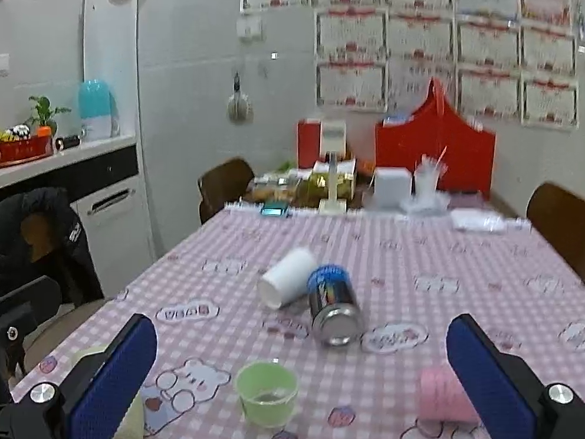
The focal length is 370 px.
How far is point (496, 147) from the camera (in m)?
1.25
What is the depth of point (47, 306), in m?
0.12
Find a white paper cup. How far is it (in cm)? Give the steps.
Position in the image: (283, 285)
Opposite edges: (263, 303), (314, 257)
Size in pixels = sqrt((314 - 263)^2 + (303 - 257)^2) = 69 px
True size ≈ 10.3 cm
Depth = focal length * true size / size in pixels = 370 * 10.3 / 69 = 55.2 cm
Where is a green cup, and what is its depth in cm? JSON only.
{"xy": [266, 389], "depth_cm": 35.8}
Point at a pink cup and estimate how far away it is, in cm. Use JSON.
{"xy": [443, 399], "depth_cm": 29.3}
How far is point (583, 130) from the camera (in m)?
1.13
